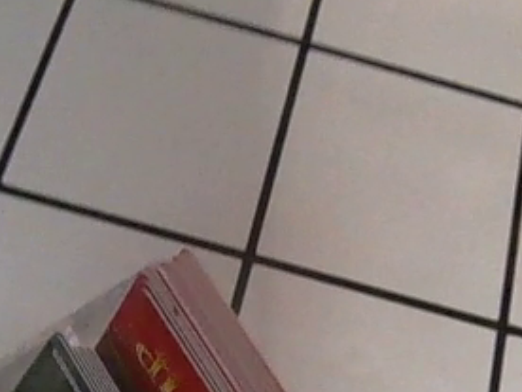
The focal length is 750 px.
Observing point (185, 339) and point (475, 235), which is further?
point (475, 235)

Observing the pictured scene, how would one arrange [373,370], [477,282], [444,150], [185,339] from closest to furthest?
[185,339] < [373,370] < [477,282] < [444,150]

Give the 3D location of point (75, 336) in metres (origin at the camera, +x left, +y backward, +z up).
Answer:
(0.052, -0.202, -0.039)

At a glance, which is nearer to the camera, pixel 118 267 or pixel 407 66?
pixel 118 267

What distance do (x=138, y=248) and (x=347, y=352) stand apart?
0.281ft

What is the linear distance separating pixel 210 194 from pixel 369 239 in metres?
0.064

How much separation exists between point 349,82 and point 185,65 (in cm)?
6.8

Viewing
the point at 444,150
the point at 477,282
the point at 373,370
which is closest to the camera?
the point at 373,370

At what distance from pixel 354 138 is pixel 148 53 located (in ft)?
0.300

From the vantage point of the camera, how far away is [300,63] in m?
0.322

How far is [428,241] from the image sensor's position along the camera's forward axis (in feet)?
0.968

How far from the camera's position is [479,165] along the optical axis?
0.313 metres

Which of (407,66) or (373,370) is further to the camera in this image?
(407,66)

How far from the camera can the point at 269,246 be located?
284 millimetres

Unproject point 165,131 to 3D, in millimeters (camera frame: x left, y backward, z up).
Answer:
(38, -299, 25)

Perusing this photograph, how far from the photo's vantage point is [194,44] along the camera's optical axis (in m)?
0.318

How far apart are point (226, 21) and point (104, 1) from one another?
2.03 inches

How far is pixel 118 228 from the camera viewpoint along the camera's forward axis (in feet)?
0.915

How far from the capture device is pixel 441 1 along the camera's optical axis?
0.346m

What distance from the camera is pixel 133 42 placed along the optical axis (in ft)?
1.032

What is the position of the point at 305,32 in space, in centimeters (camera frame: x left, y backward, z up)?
(-1.9, -32.9, 6.8)

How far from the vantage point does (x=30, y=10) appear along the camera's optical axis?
1.031 ft

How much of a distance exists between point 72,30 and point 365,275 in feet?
0.509
